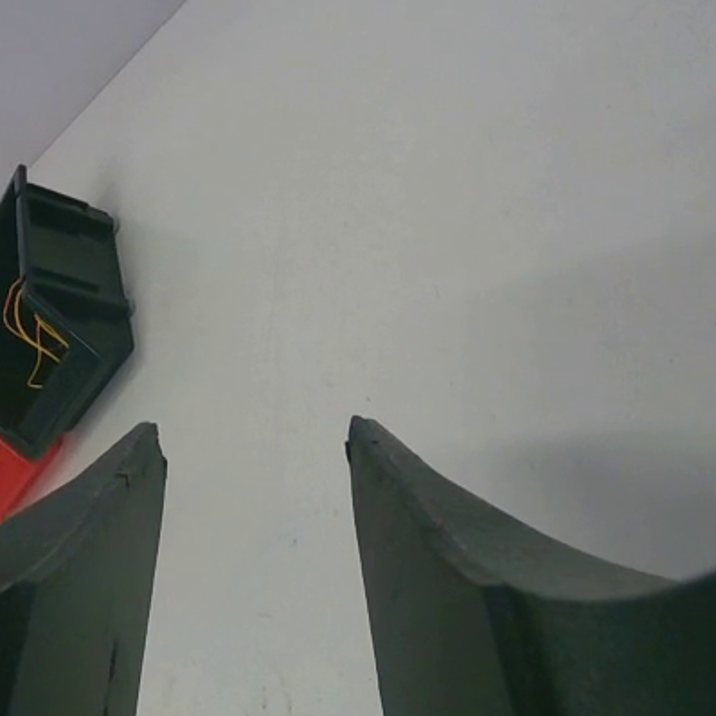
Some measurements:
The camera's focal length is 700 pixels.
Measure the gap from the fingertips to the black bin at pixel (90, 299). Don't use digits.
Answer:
Thirty-four centimetres
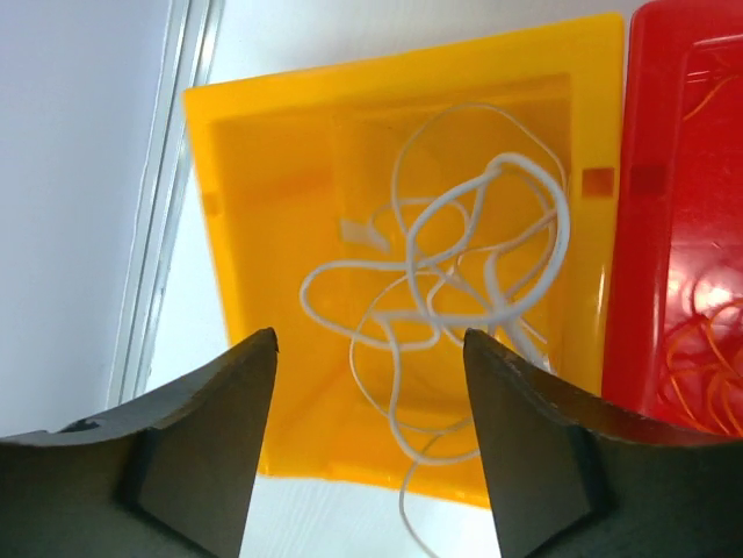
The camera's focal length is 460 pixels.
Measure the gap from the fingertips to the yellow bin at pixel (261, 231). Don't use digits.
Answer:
Six centimetres
